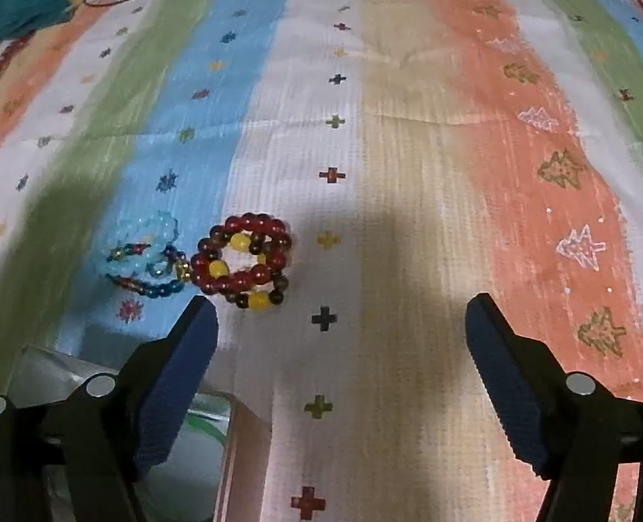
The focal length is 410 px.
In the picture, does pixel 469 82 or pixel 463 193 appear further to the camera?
pixel 469 82

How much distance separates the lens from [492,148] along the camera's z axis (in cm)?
31.0

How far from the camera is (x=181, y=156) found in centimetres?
34.4

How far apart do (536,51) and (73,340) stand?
0.534 meters

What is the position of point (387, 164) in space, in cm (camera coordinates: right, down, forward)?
(5.1, -7.5, 31.1)

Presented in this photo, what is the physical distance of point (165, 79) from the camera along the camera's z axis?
0.410 meters

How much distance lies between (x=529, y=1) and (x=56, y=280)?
65.4 cm

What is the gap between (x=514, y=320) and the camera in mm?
243

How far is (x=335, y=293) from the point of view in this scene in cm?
26.6

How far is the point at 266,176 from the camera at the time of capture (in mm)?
320

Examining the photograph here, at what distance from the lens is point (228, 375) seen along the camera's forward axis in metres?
0.249

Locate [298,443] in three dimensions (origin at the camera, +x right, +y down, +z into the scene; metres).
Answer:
(-0.014, 0.104, 0.218)

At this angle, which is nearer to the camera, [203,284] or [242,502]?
[242,502]

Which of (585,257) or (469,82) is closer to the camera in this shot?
(585,257)

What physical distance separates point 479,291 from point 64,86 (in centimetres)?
54.1

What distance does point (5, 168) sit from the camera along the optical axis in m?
0.366

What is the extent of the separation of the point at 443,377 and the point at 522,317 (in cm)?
6.7

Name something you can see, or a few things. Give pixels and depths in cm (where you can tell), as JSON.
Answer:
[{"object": "pale blue bead bracelet", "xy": [145, 247]}, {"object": "open metal tin", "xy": [232, 474], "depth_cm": 16.0}]
